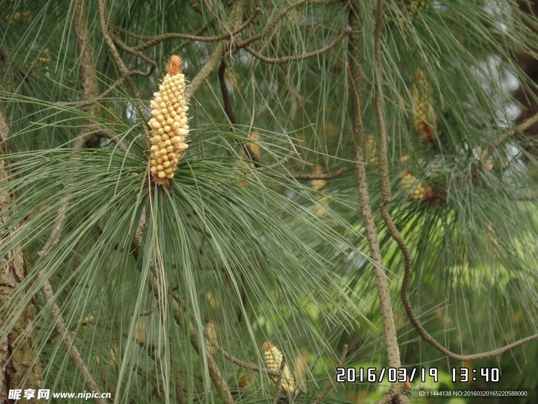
Input: Check whether the width of the pine candle located at (x=168, y=124) is under 1.4 centimeters.
A. Yes
B. No
Output: B
Input: Tell me the distance from the camera to the pine candle located at (x=168, y=124).
A. 38 centimeters
B. 60 centimeters
C. 24 centimeters
D. 95 centimeters
Output: B
Input: What size is the pine candle located at (x=168, y=124) along its longest edge?
A. 10 centimeters
B. 5 centimeters
Output: A
